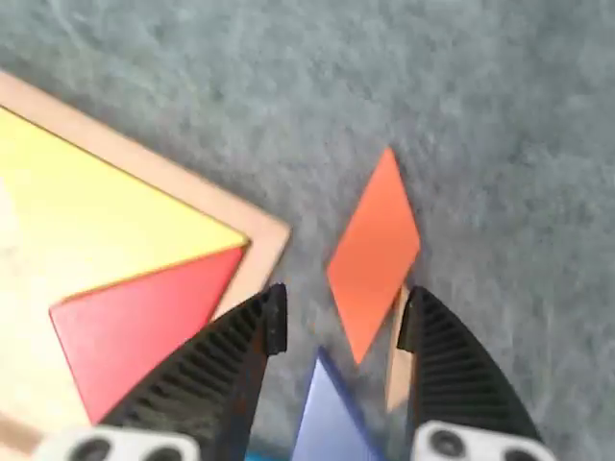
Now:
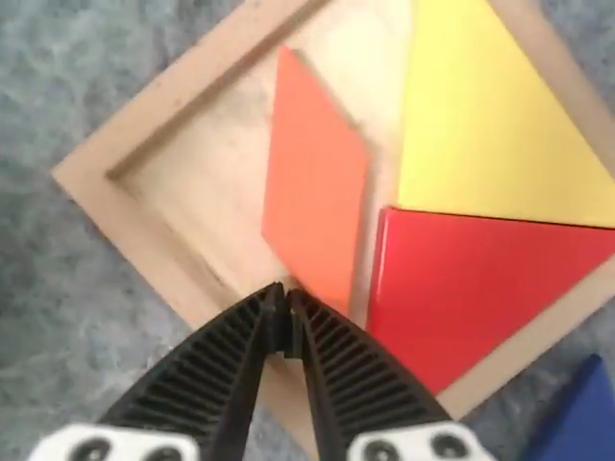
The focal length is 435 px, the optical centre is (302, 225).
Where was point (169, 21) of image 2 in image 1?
out of view
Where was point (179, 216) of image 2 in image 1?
out of view
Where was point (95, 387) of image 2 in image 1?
out of view
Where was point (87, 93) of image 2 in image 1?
out of view
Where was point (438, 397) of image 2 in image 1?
hidden
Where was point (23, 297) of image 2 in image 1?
out of view
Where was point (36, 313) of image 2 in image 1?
out of view
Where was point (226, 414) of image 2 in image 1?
on the gripper
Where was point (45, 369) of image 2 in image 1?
out of view
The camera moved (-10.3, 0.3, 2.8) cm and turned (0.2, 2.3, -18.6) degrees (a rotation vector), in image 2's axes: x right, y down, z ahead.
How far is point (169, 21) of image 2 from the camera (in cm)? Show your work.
Same point in image 1: out of view, so can't triangulate
Depth: about 11.7 cm
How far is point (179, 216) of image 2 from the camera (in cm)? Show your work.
Same point in image 1: out of view, so can't triangulate
Depth: about 12.0 cm
